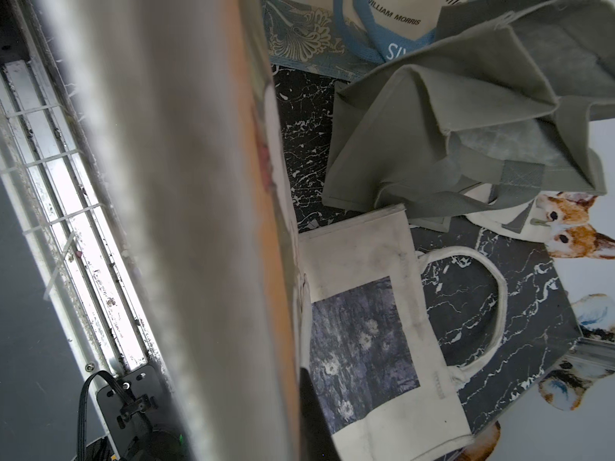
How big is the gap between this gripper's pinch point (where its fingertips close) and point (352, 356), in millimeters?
334

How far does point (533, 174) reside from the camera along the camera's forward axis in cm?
31.0

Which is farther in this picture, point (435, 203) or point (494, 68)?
point (435, 203)

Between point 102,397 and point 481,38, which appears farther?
point 102,397

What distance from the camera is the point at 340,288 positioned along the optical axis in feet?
1.300

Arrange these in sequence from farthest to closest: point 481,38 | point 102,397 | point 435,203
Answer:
point 435,203, point 102,397, point 481,38

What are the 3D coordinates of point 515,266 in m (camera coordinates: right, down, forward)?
(0.398, 0.065, 0.528)

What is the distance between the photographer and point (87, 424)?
290 millimetres

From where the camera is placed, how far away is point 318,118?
43.0cm

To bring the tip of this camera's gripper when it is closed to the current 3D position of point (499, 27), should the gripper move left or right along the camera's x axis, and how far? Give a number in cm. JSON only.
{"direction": "right", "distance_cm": 14.0}

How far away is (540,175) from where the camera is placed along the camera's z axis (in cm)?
31.0

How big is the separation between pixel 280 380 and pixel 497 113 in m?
0.277

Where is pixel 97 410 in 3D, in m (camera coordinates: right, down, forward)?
(-0.258, 0.206, 0.294)

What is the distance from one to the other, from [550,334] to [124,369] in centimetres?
73.8

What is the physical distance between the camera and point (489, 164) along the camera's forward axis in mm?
309

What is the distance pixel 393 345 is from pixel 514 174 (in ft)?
0.883

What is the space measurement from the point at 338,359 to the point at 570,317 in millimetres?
510

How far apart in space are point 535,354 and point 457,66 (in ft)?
1.748

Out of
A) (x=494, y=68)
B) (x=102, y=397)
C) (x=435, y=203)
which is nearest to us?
(x=494, y=68)

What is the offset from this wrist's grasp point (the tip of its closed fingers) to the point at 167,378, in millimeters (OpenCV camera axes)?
(-164, 114, 203)

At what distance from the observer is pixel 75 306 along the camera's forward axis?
0.303 m

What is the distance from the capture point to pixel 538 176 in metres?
0.310

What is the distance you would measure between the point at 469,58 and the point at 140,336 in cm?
45.5

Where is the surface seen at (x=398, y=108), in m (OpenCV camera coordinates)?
(0.101, -0.128, 0.301)

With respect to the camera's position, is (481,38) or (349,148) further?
(349,148)

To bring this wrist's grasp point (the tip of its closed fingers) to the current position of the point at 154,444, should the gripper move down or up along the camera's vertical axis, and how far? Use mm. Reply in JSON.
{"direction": "down", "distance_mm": 185}

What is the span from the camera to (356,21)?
0.321 m
